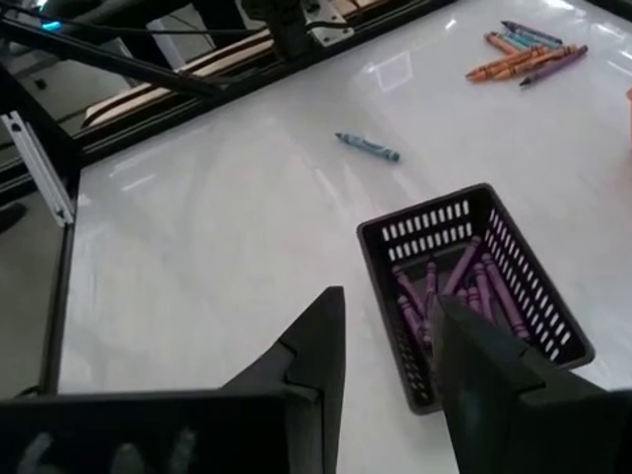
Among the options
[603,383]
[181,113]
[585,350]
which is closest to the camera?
[585,350]

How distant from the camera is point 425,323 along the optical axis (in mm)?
322

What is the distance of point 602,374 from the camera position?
0.270m

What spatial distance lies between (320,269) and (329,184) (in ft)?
0.357

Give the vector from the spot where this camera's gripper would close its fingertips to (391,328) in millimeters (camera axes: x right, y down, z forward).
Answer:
(32, 42, 174)

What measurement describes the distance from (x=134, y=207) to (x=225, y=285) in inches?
8.10

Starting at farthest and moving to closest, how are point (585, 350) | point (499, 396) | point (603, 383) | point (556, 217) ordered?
1. point (556, 217)
2. point (603, 383)
3. point (585, 350)
4. point (499, 396)

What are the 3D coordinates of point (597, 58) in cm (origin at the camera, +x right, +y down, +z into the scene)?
(31.6, -20.1, 45.3)

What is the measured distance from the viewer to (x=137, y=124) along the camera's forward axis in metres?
0.656

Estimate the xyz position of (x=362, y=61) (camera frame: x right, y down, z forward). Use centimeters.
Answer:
(6.7, -24.8, 59.9)

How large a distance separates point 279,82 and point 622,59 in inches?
17.04

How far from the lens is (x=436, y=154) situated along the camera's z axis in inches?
17.43

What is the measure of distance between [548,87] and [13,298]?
1.842 m

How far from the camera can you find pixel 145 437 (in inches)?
1.51

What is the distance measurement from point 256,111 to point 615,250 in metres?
0.466

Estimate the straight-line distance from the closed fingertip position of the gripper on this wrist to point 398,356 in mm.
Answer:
175

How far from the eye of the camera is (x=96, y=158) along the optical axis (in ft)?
2.123

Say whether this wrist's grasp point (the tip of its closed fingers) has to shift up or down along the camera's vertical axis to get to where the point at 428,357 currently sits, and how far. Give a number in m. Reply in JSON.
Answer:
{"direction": "down", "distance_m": 0.070}

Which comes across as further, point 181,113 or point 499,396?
point 181,113

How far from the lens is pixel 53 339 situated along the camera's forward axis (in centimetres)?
45.0

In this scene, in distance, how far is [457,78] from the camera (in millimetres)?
509

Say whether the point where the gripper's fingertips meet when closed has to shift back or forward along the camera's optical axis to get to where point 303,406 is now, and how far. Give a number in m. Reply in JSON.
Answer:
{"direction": "back", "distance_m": 0.056}

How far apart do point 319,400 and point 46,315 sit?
520 mm

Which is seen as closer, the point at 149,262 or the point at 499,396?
the point at 499,396

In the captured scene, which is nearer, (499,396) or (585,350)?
(499,396)

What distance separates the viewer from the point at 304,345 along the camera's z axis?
2.91 inches

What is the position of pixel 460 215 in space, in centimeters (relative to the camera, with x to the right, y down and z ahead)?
(12.0, -1.8, 34.5)
